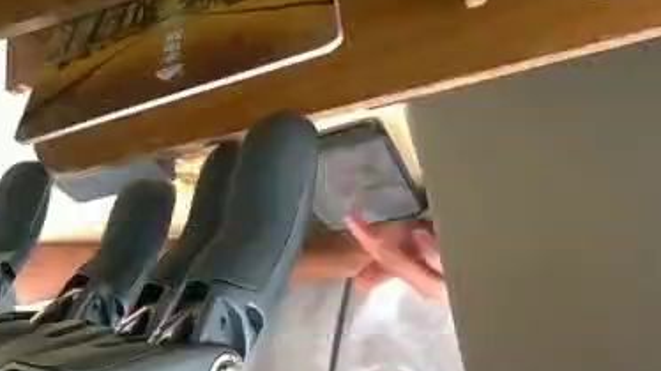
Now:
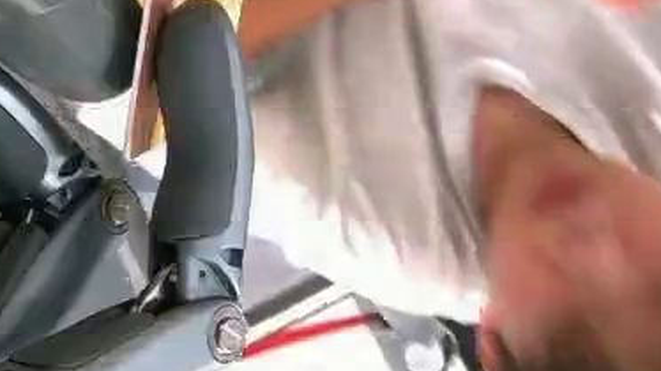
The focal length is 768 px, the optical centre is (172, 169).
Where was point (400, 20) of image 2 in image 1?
[339, 324]
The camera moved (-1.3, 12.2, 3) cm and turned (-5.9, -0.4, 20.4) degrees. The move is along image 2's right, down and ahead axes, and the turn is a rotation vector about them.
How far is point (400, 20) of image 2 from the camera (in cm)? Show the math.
Same point in image 1: (339, 324)
Lens distortion: small
Without the rotation = (339, 324) rotated by (5.9, 0.4, -20.4) degrees = (372, 177)
Shift in y = 177 − 20 = 157 px
Pixels from centre = 177 − 169 = 8 px
Depth = (focal length × move down − pixels from centre × move ahead) / shift = (768 × 12.2 − 8 × 3) / 157 = (9369.6 − 24) / 157 = 9345.6 / 157 = 59.5 cm
